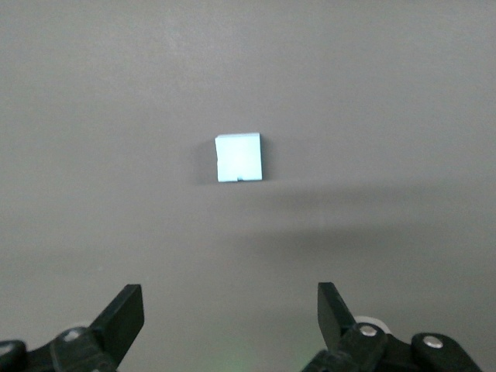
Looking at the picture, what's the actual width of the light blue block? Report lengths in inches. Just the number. 2.2
